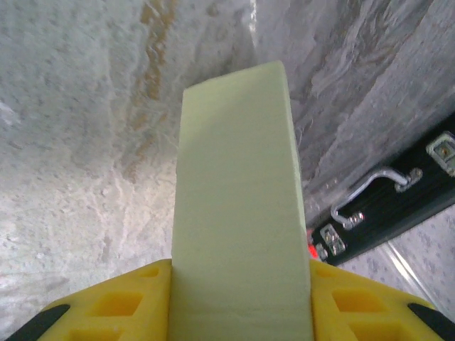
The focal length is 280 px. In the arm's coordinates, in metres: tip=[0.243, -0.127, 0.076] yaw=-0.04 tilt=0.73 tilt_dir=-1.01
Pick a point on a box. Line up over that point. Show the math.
Box: pixel (238, 206)
Going straight down, the gripper lands at: (167, 133)
Offset right in the picture ≈ 0.008 m
Offset up in the picture ≈ 0.022 m, ignoring height (the point only appears below the landing spot because of the viewpoint)
Picture right, in the arm's axes = (cos(yaw), sin(yaw)) = (cos(-0.04), sin(-0.04)) = (0.999, -0.040)
Picture up, in the arm's axes = (-sin(yaw), cos(yaw)) = (0.040, 0.999)
Move = offset right · picture right + offset up · picture up = 0.008 · (0.999, -0.040) + 0.022 · (0.040, 0.999) = (0.009, 0.022) m
Goal = tip + move = (0.243, -0.127) + (0.009, 0.022) = (0.252, -0.105) m
Length of the move = √(0.009² + 0.022²) = 0.024 m
Already lined up (within 0.02 m)? 0.024 ≥ 0.02, so no
